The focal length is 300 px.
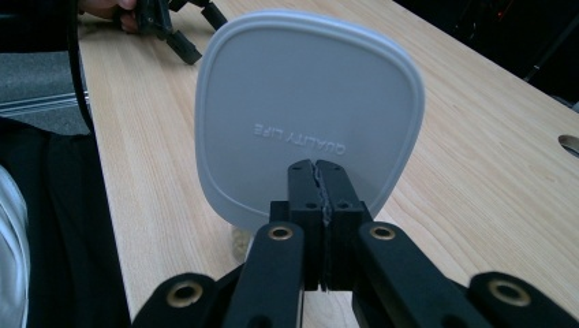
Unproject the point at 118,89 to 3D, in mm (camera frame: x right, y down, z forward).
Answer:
(-190, -83, 329)

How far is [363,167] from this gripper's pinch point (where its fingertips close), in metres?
0.024

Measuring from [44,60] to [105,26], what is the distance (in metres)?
1.377

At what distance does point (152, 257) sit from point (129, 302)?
32mm

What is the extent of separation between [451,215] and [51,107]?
1509mm

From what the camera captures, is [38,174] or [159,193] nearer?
[159,193]

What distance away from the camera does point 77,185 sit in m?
0.307

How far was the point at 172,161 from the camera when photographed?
275 millimetres

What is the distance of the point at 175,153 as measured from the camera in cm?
28.2

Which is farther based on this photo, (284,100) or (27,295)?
(27,295)

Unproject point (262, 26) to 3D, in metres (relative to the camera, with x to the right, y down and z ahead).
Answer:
(-0.008, -0.042, 0.090)

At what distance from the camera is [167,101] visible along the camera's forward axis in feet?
1.077

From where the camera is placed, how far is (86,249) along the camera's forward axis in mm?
268

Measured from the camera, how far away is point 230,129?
0.387 feet

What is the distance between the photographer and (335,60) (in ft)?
0.306

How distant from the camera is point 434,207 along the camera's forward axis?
290 mm

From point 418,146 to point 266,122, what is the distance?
0.283m

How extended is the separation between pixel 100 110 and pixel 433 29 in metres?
0.613

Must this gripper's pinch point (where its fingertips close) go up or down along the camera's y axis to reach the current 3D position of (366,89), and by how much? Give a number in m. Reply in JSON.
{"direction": "up", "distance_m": 0.031}

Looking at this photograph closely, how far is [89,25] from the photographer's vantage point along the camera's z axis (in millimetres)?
406

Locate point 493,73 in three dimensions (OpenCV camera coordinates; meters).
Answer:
(0.354, -0.157, 0.510)

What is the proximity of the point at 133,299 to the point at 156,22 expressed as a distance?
0.296m

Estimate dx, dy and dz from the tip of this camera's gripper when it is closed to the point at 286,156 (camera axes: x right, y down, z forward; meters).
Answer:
(-0.010, -0.010, 0.012)

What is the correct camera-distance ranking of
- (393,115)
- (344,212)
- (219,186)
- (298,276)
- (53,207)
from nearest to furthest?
1. (298,276)
2. (344,212)
3. (393,115)
4. (219,186)
5. (53,207)

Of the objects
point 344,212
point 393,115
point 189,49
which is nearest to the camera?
point 344,212

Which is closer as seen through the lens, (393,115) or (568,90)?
(393,115)

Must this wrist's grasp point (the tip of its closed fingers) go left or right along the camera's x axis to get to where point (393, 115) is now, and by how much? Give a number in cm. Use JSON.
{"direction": "right", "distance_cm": 2.7}
